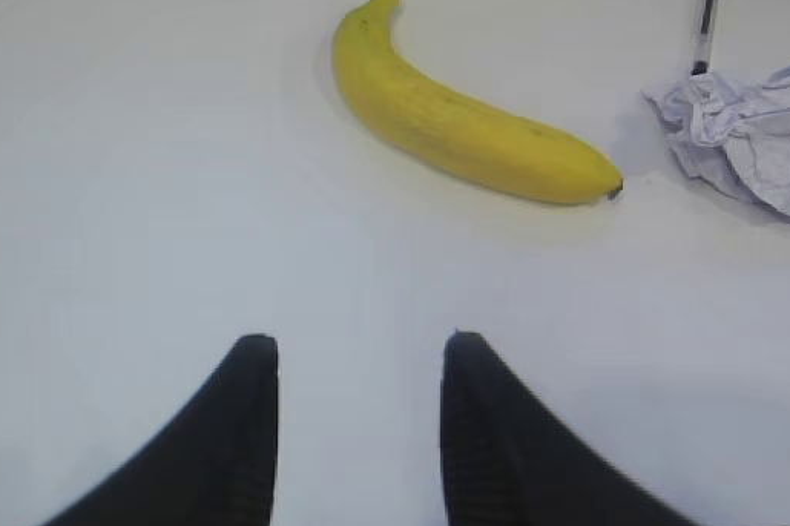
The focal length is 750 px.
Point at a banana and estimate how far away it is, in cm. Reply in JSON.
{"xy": [510, 154], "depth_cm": 38.4}
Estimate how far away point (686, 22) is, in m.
0.484
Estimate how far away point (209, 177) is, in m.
0.420
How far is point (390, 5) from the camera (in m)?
0.472
